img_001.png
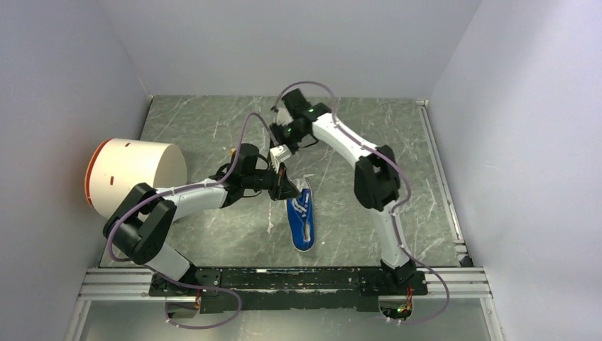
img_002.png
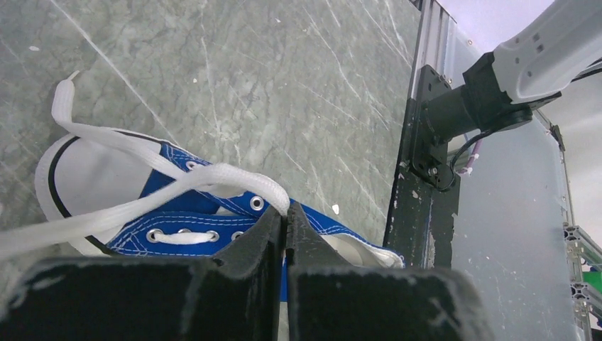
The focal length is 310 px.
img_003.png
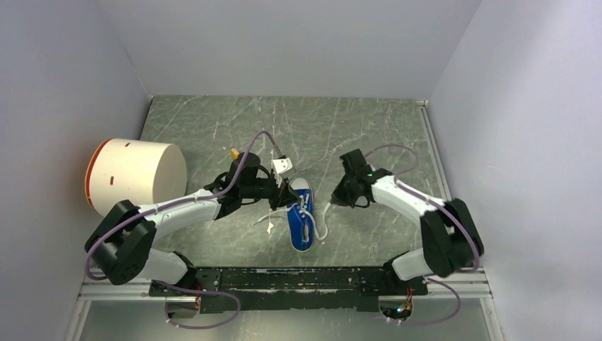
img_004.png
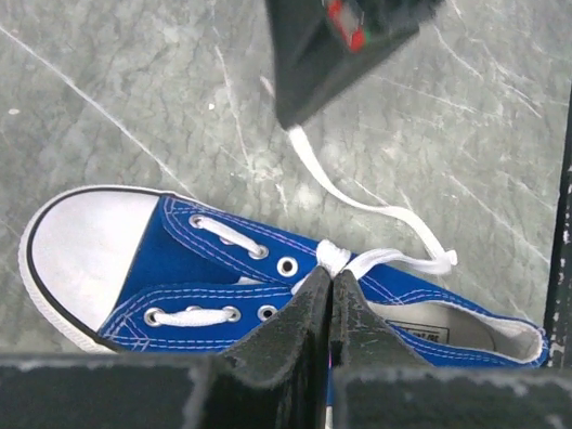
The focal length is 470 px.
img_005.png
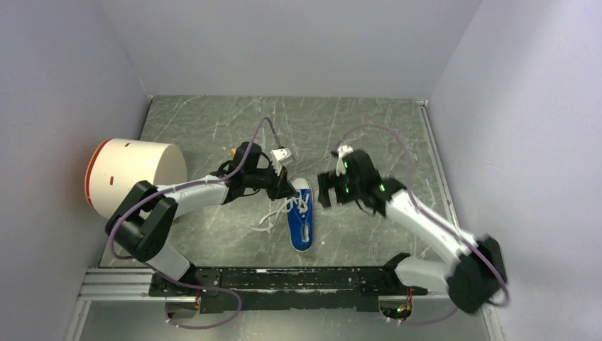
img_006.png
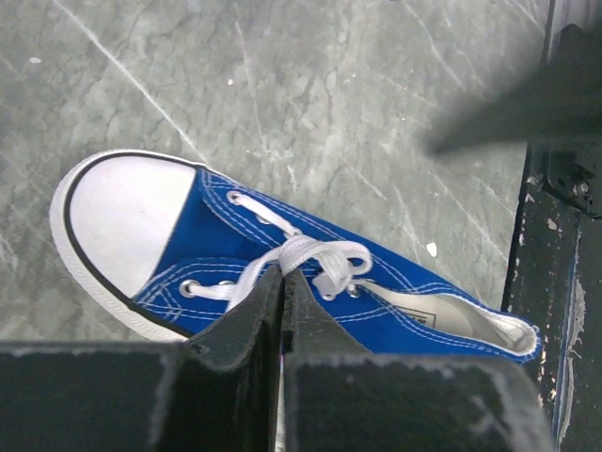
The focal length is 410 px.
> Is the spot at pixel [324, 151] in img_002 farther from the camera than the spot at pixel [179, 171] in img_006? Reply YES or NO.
YES
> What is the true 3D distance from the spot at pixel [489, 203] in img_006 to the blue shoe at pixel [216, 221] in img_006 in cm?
23.5 cm
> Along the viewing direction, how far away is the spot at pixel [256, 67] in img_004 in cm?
32.1 cm
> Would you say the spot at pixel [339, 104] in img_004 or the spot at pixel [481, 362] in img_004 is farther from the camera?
the spot at pixel [339, 104] in img_004
